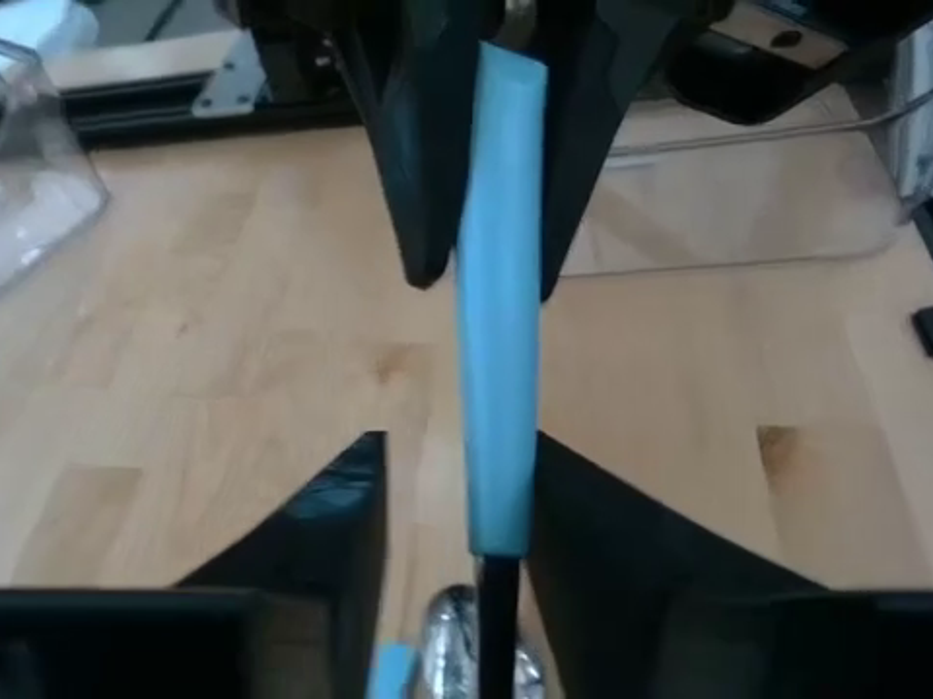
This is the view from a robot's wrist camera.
Prompt: How long is the light blue handle in reality?
A) 1.8 inches
B) 5.8 inches
C) 3.3 inches
D) 1.0 inches
Response: C) 3.3 inches

Prompt: how wide the light blue handle is (inches)?
Response: 0.5 inches

